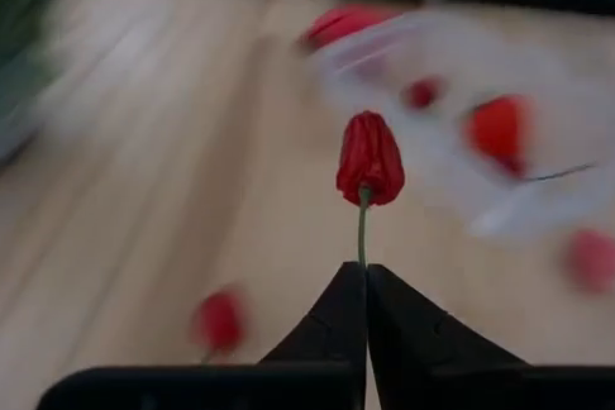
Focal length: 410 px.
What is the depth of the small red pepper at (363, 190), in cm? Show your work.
Actual size ≈ 1.9 cm
Endpoints: (338, 190), (400, 190)
Size in pixels = 400 - 338 = 62 px
Depth = focal length × actual size / size in pixels = 410 × 1.9 / 62 = 12.6 cm
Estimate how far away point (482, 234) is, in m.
0.235
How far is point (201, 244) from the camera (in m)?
0.218
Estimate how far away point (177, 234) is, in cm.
22.1
